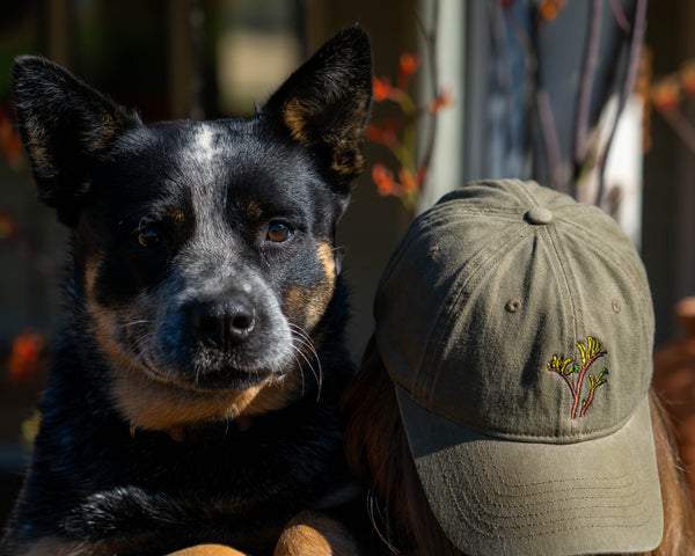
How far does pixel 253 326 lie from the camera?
1745 mm

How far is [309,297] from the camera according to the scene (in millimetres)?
1994

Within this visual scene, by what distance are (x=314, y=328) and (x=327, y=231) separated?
27 cm

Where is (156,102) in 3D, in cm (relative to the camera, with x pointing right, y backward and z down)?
(-167, -677, -154)

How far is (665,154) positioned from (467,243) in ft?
17.8

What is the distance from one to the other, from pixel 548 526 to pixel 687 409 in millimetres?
897

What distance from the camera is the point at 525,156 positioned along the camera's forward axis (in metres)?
2.58

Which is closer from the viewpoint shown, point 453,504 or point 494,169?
point 453,504

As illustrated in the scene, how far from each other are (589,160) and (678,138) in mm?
4406

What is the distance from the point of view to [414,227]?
1.66 m

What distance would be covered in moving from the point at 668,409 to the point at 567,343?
870 millimetres

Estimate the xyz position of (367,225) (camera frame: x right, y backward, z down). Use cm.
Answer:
(17, -643, -44)

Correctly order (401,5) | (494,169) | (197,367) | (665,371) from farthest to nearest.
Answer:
(401,5) → (494,169) → (665,371) → (197,367)

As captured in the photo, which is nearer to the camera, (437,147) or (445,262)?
(445,262)

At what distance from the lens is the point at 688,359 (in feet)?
7.22

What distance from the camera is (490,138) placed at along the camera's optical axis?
8.77ft

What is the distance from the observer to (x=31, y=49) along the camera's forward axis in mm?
6688

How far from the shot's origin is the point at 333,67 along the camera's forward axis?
1.95m

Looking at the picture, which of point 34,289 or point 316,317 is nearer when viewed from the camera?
point 316,317

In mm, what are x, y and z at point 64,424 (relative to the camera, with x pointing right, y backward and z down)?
(-715, -1949, 370)

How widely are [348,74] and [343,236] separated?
14.4 feet

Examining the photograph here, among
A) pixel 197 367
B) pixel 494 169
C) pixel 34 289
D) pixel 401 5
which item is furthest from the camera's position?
pixel 34 289

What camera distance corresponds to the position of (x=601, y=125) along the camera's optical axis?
93.5 inches
